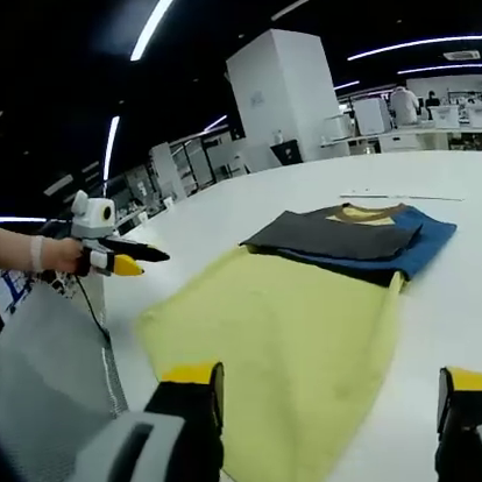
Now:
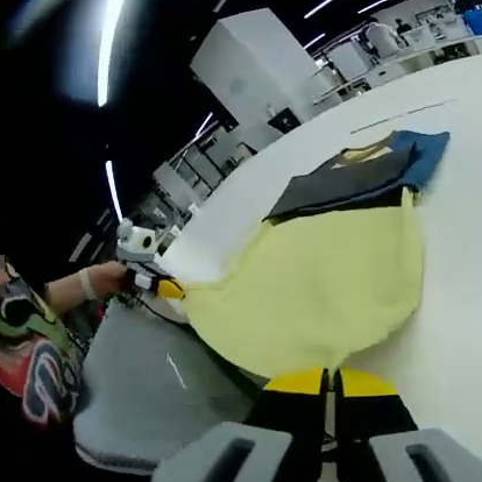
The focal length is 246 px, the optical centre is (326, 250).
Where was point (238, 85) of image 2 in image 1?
[258, 100]
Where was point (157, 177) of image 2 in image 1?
[153, 154]
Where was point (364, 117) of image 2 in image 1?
[364, 182]
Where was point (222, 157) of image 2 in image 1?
[219, 161]
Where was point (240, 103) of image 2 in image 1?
[253, 117]
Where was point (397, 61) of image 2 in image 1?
[415, 132]
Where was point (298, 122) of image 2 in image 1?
[300, 159]
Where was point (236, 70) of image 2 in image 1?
[265, 84]
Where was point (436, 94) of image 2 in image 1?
[447, 184]
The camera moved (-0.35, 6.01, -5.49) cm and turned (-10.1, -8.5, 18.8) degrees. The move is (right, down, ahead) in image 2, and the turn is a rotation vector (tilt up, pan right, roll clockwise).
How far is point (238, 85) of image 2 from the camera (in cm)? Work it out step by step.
Match in image 1: (258, 100)
Lens distortion: too large to triangulate
Estimated depth ≈ 250.6 cm
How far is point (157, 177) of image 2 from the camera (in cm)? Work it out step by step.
Match in image 1: (153, 154)
Lens distortion: too large to triangulate
Estimated depth ≈ 470.7 cm
